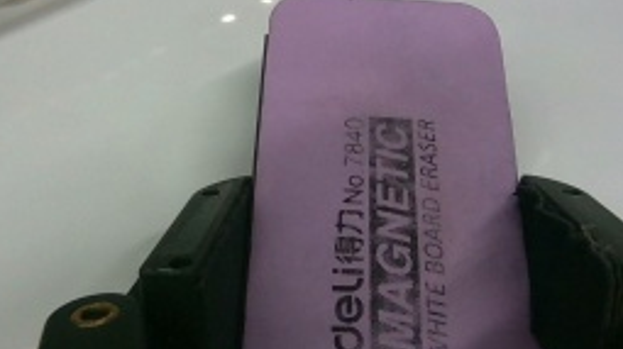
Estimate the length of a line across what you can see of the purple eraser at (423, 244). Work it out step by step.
True span ≈ 4.4 cm
Edges: (252, 244), (521, 244)
Apparent span = 521 - 252 = 269 px
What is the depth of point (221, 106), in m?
0.142
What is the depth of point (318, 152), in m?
0.091
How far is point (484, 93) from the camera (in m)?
0.098
